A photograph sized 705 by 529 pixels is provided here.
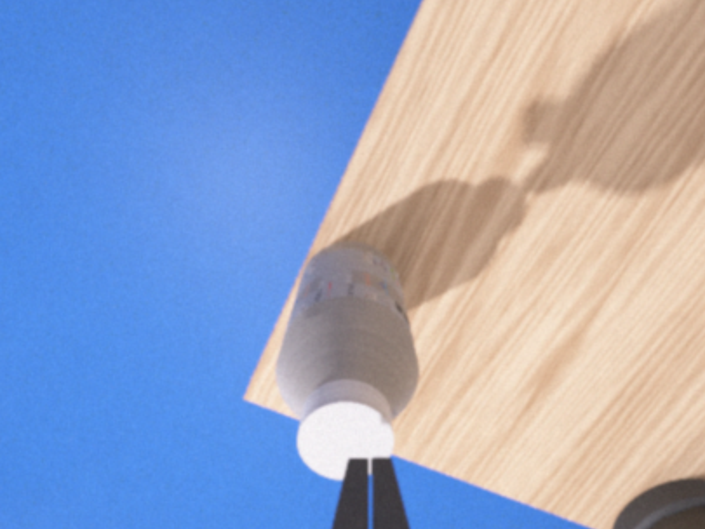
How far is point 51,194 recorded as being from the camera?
3.682ft

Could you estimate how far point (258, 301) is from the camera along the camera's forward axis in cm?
119.9

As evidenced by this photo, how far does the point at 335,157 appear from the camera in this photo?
3.577 feet

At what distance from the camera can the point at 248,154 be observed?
1090mm

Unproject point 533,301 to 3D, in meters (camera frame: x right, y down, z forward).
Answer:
(0.104, 0.022, 0.275)

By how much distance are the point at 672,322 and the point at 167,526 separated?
5.154ft

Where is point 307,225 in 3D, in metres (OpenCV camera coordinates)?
(-0.101, -0.087, 1.138)

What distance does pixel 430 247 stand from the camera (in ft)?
0.870

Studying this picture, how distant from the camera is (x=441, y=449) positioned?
12.13 inches

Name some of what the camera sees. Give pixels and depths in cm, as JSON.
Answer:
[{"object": "bottle", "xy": [347, 357], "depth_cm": 16.4}]

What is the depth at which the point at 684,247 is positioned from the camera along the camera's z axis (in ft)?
0.865

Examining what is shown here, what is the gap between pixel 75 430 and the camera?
1.323 meters
